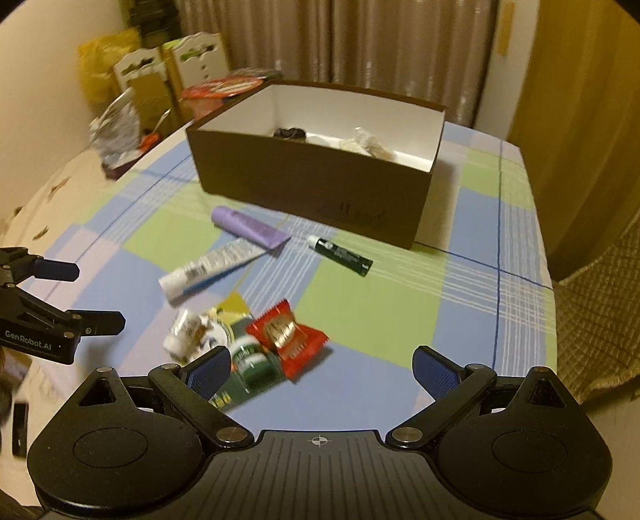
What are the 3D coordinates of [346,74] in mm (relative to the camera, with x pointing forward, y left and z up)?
(1363, -147, 1109)

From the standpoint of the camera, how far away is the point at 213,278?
0.342 metres

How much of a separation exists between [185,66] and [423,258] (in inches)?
50.11

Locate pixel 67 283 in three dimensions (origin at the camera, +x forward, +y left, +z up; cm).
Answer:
(33.7, 38.8, -1.0)

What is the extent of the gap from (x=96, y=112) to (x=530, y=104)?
2029 mm

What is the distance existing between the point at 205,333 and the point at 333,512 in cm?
28.8

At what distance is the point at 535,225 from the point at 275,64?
5.417 ft

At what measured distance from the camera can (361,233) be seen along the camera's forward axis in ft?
1.254

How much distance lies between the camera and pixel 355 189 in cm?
33.1

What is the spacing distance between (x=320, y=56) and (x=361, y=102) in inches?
47.44

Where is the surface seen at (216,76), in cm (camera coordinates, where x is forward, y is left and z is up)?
(113.5, 49.4, 96.0)

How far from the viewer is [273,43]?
1306 millimetres

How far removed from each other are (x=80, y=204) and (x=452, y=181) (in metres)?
1.317

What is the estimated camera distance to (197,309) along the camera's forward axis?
1.040 feet

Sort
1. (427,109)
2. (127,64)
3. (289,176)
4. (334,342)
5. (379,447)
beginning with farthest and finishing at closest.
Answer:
(127,64) > (427,109) > (289,176) > (334,342) > (379,447)

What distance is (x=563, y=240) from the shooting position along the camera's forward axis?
708mm

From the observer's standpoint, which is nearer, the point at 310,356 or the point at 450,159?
the point at 310,356

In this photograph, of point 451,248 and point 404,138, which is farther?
point 404,138

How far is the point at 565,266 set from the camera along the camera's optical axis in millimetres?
763

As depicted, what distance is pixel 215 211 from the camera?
38.2 centimetres

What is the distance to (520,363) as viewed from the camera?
0.869 feet

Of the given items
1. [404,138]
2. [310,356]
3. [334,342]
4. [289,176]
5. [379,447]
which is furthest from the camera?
[404,138]

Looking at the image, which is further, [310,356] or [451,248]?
[451,248]
